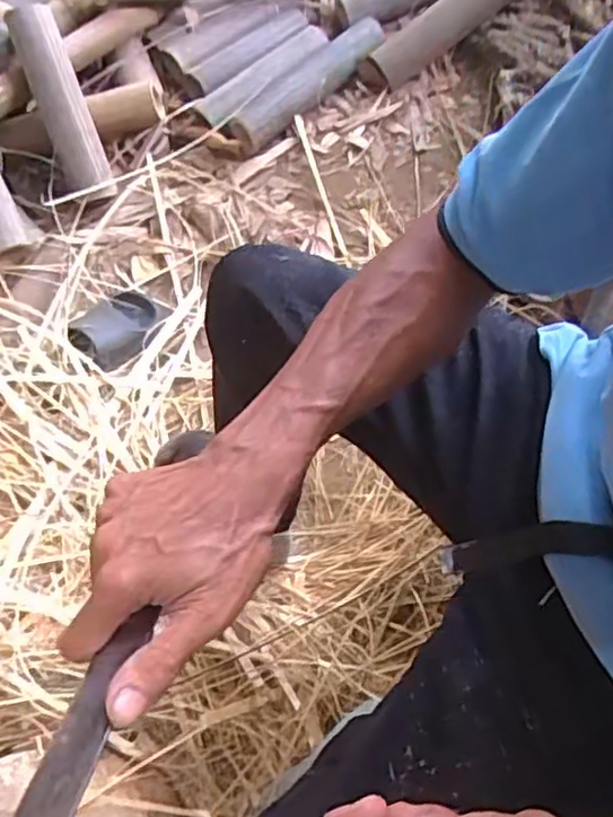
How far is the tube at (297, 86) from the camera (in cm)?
134.9
